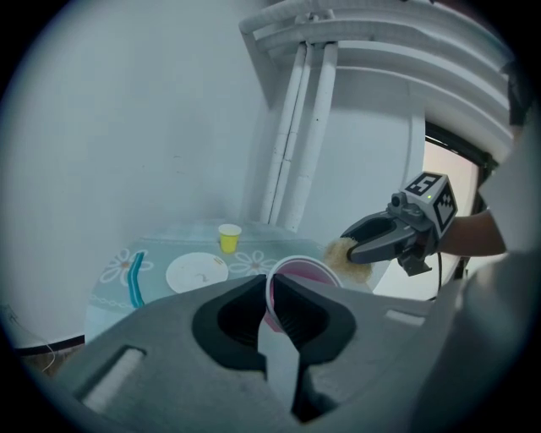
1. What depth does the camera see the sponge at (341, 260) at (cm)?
16.7 centimeters
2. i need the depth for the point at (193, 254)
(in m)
0.335 meters
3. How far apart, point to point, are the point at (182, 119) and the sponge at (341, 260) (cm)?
80.0 centimeters
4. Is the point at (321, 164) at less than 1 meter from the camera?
yes
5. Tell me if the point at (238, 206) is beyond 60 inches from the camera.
no
